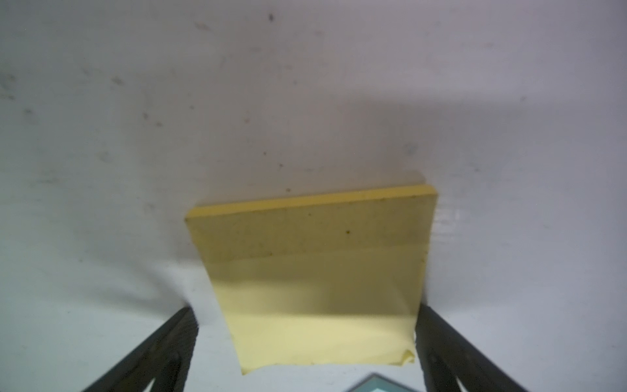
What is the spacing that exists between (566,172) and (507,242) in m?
0.022

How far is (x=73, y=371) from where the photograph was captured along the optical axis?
10.4 centimetres

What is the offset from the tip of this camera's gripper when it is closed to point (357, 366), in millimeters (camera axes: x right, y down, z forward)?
(21, 21, 2)

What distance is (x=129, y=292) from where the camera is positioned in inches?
3.05

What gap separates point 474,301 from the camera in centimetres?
7.7

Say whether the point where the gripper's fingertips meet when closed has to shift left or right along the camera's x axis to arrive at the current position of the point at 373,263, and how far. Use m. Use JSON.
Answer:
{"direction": "right", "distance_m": 0.020}

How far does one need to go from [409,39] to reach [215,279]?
81 millimetres

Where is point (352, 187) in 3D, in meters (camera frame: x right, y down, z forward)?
(0.011, -0.002, 0.059)

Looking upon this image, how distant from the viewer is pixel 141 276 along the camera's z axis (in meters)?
0.074

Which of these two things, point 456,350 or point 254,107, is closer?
point 254,107

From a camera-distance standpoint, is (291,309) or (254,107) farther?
(291,309)

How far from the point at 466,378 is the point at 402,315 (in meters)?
0.023

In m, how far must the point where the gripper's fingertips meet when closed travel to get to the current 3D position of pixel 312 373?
0.027

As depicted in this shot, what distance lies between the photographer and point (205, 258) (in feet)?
0.226

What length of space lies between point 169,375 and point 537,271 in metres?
0.128

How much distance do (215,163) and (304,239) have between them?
0.032 meters

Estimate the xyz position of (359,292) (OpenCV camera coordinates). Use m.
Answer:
(0.017, 0.032, 0.075)

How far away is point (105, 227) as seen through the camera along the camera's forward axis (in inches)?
2.60

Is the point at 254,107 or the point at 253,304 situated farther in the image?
the point at 253,304

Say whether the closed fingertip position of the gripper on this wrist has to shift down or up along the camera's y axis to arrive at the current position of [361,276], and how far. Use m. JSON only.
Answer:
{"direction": "up", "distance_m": 0.025}

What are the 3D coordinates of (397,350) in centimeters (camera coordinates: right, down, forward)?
(3.6, 6.0, 9.0)

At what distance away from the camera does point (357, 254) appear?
67mm

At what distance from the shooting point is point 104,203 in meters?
0.063

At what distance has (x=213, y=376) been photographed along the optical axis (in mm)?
103
